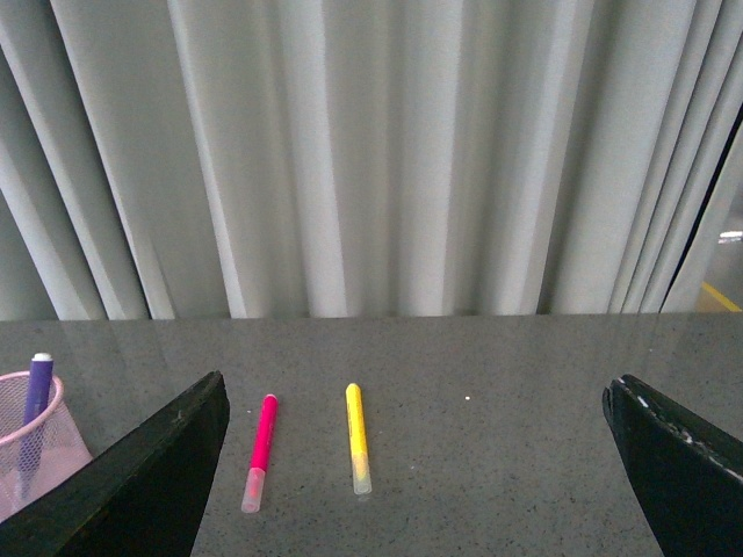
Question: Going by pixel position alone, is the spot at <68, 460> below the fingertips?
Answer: yes

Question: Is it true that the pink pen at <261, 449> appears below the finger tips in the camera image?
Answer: yes

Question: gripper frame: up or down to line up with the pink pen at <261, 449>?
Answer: down

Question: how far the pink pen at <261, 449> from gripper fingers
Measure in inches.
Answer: 15.0 inches

